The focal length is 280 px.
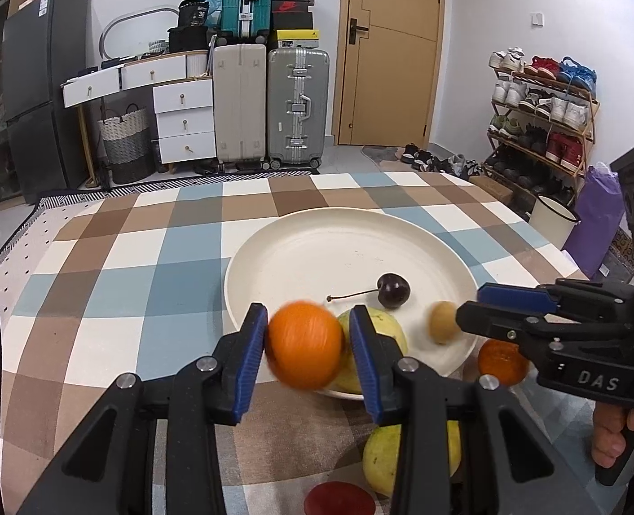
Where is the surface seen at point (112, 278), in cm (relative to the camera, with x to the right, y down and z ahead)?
(-18.9, 2.3, 20.3)

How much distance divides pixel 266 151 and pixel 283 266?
4.890 feet

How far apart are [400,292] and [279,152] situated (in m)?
1.507

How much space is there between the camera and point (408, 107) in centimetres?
200.5

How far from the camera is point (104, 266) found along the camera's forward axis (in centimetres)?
21.3

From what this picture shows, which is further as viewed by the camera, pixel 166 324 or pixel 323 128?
pixel 323 128

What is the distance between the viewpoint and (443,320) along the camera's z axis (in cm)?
16.9

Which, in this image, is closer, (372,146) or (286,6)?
(286,6)

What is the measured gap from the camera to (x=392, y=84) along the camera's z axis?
1846mm

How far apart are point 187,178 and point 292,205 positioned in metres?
1.373

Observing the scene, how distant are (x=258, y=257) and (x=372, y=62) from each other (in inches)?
84.63

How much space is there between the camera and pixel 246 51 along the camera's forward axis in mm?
1111

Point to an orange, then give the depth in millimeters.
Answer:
(306, 345), 97 millimeters

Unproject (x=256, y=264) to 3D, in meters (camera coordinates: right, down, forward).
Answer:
(-0.049, 0.006, 0.219)

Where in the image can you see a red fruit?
(340,506)

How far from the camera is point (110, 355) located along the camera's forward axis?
0.146 m

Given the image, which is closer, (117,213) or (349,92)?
(117,213)

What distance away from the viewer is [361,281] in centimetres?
22.9

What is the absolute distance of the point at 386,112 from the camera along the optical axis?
2004mm
